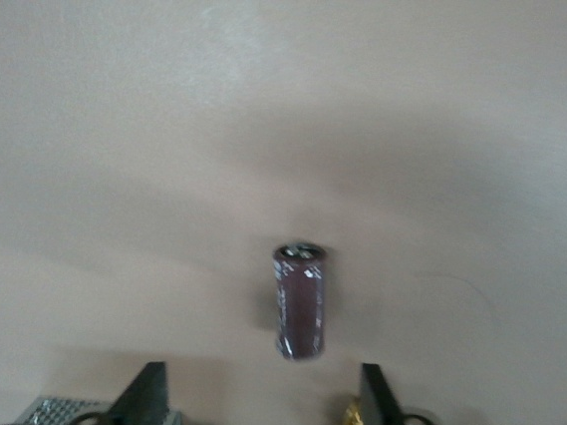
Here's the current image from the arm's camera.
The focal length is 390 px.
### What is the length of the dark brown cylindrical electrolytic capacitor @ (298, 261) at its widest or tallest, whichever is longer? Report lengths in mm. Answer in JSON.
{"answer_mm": 65}

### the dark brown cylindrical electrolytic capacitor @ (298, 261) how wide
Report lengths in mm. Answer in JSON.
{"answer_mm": 25}

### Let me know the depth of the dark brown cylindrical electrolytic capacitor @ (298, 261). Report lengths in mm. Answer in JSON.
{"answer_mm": 206}

